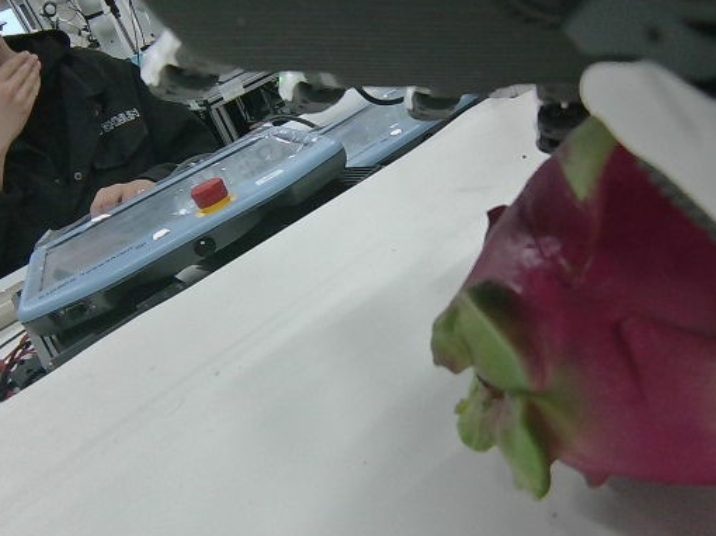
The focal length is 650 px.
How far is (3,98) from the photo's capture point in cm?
96.7

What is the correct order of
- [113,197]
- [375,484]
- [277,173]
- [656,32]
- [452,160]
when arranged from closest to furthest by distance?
[656,32] → [375,484] → [452,160] → [277,173] → [113,197]

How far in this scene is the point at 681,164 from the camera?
0.082 metres

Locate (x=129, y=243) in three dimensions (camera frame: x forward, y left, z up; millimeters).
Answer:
(558, 195, 21)

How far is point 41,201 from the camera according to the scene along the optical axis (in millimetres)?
1051

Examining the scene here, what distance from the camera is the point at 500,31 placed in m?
0.083

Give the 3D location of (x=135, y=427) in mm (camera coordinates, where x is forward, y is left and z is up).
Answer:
(327, 110, -79)

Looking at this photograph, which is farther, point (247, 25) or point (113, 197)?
point (113, 197)

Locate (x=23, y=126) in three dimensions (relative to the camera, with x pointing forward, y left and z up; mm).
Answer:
(999, 516, 218)

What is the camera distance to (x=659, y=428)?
0.398ft

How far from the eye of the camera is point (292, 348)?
1.090 ft

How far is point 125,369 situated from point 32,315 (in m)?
0.172

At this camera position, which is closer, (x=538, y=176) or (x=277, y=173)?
(x=538, y=176)

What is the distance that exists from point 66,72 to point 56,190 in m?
0.206

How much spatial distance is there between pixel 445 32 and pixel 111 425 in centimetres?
30.7

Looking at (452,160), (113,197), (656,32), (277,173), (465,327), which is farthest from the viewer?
(113,197)

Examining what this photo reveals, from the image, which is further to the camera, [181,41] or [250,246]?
[250,246]

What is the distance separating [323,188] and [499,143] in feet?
0.576

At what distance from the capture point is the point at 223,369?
0.340 m

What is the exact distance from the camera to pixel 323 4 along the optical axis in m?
0.081

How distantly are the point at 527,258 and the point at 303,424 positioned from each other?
172 mm

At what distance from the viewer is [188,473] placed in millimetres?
279

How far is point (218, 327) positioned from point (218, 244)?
0.517 feet
